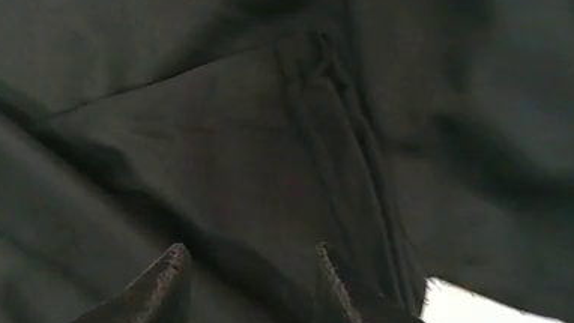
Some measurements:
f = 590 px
1. How far must I push the gripper forward so the fingertips line up with the dark cloth at (427, 44)?
~6.0 cm.
2. What lateral offset do the fingertips have to make up to be aligned with the dark cloth at (427, 44)?
5.1 cm right.
